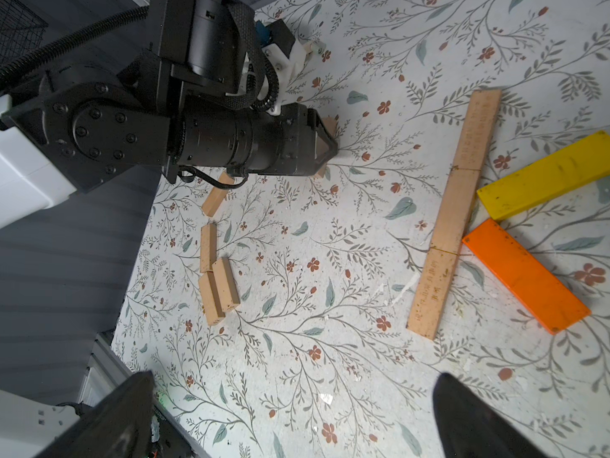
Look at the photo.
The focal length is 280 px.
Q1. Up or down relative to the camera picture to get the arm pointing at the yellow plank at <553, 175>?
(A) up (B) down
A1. A

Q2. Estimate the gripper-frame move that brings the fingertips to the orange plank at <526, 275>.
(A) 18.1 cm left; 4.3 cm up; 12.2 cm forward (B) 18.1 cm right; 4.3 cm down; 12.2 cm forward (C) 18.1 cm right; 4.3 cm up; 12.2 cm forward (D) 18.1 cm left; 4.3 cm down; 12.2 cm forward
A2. B

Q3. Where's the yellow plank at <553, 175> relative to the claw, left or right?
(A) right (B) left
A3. A

